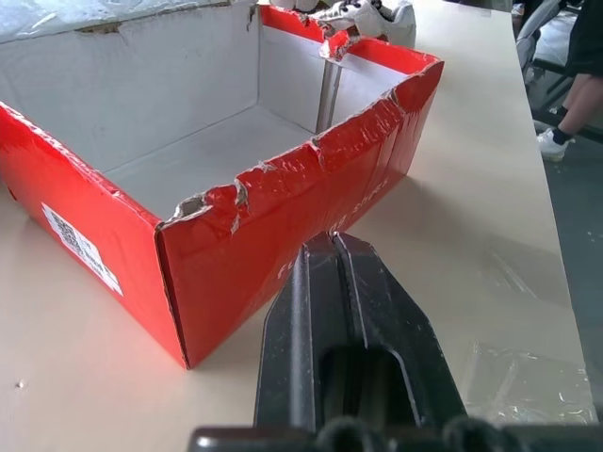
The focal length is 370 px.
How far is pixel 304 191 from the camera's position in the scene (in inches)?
6.05

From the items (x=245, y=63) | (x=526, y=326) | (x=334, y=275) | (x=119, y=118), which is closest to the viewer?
(x=334, y=275)

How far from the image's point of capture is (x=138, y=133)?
23.5 centimetres

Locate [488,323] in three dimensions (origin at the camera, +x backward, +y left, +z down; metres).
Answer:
(-0.181, -0.091, 0.046)

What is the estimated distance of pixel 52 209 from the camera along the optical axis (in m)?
0.159

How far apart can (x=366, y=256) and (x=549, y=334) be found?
0.157 m

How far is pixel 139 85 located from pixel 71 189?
0.115 meters

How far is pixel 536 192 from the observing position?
0.267m

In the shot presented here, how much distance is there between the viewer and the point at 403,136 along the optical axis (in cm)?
21.7

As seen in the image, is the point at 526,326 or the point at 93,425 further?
the point at 526,326

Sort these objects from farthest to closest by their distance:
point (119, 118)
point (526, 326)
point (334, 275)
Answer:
1. point (119, 118)
2. point (526, 326)
3. point (334, 275)

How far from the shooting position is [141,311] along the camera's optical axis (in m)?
0.144

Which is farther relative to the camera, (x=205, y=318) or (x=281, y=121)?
(x=281, y=121)

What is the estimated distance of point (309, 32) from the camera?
253mm

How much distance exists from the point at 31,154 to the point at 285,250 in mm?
108

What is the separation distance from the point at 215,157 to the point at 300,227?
11.2cm

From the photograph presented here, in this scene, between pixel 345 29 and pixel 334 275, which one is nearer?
pixel 334 275

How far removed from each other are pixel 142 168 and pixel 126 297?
115 mm

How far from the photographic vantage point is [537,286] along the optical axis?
0.663ft

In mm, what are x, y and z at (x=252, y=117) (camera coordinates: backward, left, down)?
(-297, 40, -89)

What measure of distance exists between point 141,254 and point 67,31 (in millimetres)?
143

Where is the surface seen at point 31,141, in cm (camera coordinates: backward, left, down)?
(-13.6, 10.0, -3.2)

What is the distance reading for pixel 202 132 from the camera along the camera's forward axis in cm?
27.3
